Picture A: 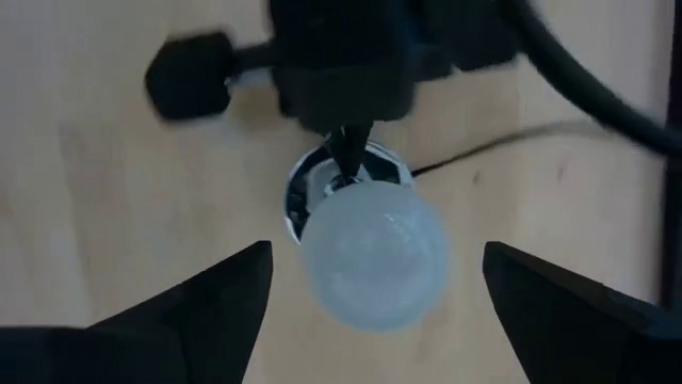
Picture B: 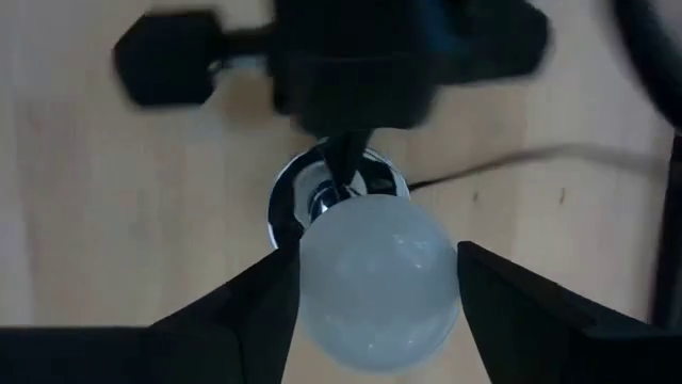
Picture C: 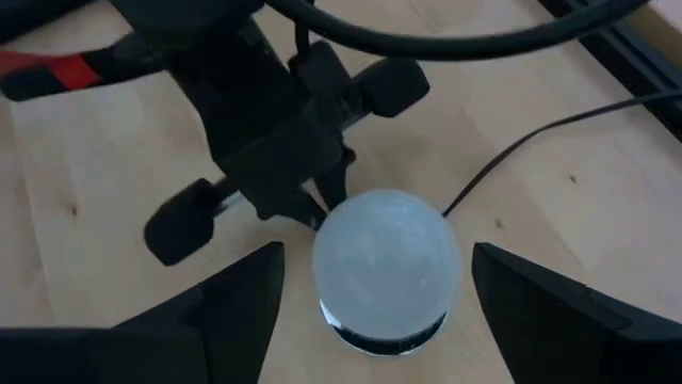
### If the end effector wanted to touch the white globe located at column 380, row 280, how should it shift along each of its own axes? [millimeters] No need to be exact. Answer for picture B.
right 1 millimeter, down 4 millimeters, back 9 millimeters

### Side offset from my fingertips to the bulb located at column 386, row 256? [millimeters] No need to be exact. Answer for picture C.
right 5 millimeters

